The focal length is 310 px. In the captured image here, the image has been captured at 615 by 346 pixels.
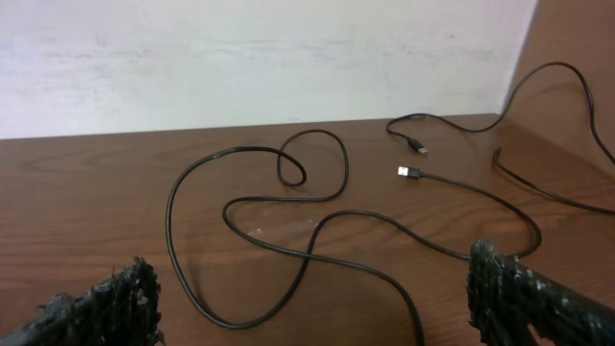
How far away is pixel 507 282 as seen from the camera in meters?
0.074

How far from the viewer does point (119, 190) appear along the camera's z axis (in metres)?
0.419

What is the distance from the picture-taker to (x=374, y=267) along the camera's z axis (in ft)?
1.026

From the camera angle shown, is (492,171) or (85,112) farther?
(85,112)

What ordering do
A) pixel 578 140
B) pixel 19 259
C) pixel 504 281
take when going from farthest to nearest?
pixel 578 140, pixel 19 259, pixel 504 281

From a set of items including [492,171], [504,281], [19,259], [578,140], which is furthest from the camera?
[578,140]

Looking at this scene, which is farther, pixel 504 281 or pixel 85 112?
pixel 85 112

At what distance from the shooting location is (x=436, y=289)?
0.955 feet

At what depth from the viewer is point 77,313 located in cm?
6.6

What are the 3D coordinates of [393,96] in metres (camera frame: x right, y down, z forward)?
(0.179, -0.151, 0.628)

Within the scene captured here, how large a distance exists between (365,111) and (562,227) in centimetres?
37.6

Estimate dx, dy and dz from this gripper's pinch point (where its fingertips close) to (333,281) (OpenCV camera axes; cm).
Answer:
(2.8, 7.0, 20.3)

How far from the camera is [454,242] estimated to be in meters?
0.344

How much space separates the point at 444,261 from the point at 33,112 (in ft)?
2.243

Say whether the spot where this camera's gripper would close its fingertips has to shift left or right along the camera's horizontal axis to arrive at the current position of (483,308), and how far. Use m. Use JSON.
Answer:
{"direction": "right", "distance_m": 0.046}

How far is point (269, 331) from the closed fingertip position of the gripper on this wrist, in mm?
189

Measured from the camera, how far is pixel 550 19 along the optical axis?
54.8cm

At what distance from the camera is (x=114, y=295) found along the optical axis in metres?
0.076

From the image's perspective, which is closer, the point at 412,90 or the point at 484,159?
the point at 484,159

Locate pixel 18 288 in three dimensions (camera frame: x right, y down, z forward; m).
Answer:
(-0.265, 0.109, 0.287)

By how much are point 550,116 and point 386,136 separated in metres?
0.301

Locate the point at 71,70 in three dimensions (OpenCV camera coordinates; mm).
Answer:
(-388, -168, 514)

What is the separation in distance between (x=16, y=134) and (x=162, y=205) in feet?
1.268

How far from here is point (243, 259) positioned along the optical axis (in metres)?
0.319

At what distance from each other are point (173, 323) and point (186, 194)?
19.0cm

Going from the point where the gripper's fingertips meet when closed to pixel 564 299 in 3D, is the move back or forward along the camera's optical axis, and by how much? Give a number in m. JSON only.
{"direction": "back", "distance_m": 0.034}

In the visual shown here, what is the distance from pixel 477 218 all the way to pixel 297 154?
0.274 m
